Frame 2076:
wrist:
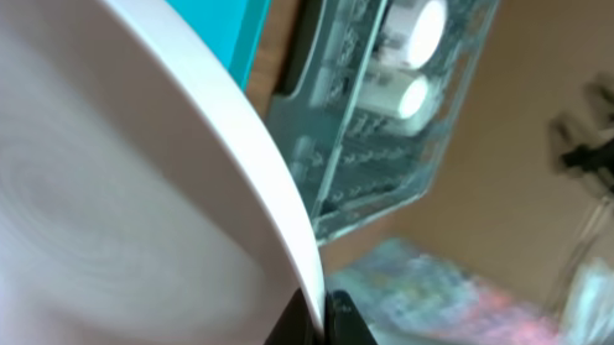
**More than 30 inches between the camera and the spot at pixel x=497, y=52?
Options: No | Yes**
Yes

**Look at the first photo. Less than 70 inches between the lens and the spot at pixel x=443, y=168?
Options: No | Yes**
Yes

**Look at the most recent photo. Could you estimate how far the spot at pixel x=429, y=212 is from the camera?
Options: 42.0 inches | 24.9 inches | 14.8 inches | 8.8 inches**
42.0 inches

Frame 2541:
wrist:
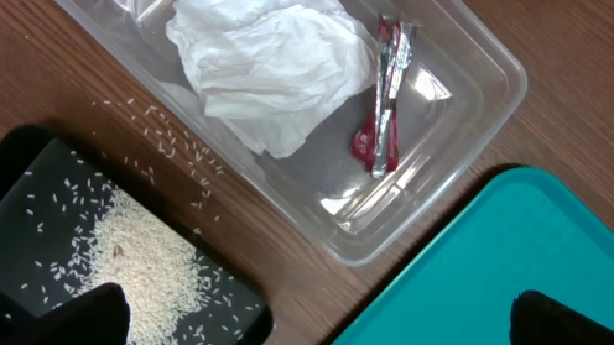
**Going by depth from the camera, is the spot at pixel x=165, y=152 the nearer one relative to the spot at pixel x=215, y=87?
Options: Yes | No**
No

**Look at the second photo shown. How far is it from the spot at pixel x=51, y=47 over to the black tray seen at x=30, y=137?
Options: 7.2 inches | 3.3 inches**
3.3 inches

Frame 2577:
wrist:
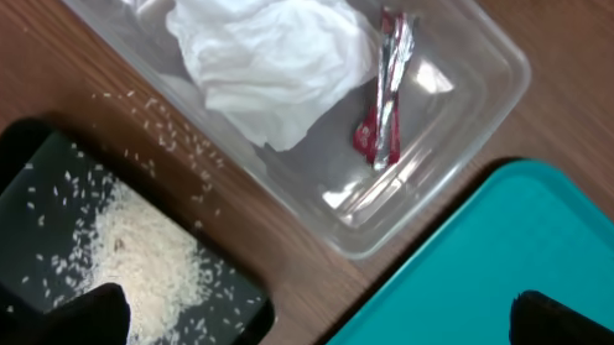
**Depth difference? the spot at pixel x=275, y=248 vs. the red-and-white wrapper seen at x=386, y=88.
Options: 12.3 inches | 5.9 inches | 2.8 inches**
2.8 inches

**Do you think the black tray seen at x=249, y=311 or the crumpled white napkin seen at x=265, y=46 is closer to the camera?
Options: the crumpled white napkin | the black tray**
the crumpled white napkin

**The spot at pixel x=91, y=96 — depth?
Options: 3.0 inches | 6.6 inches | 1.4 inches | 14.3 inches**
14.3 inches

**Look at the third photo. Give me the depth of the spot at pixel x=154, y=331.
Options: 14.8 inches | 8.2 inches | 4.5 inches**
14.8 inches

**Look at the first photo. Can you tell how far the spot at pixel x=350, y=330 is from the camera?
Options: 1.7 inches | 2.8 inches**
2.8 inches

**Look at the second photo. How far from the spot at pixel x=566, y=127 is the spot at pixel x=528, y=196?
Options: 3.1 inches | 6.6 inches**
3.1 inches

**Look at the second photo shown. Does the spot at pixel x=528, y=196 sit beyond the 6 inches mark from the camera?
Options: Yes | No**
Yes

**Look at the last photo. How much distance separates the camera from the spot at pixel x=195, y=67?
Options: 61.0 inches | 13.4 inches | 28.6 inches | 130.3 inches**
13.4 inches

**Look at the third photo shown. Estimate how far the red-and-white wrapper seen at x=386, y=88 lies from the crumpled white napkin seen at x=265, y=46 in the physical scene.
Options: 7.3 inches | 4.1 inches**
4.1 inches

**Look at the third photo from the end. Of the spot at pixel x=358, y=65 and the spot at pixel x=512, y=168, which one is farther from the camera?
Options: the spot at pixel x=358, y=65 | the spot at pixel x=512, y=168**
the spot at pixel x=512, y=168

